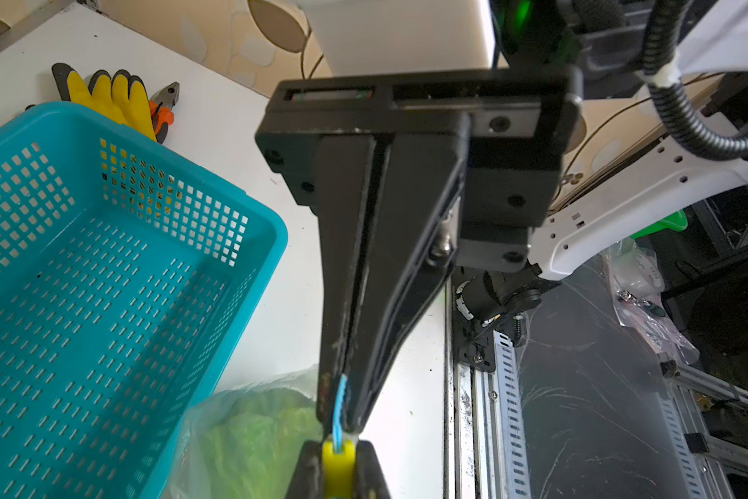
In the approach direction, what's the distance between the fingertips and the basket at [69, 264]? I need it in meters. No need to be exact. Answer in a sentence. For the fingertips to be even with the basket at [69, 264], the arm must advance 0.26 m.
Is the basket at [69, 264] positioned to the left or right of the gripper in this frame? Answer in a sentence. The side of the gripper that the basket at [69, 264] is on is the left.
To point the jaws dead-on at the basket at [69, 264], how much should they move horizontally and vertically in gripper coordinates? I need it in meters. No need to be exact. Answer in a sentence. The in-plane displacement from the gripper axis to the basket at [69, 264] amounts to 0.29 m to the left and 0.07 m down.
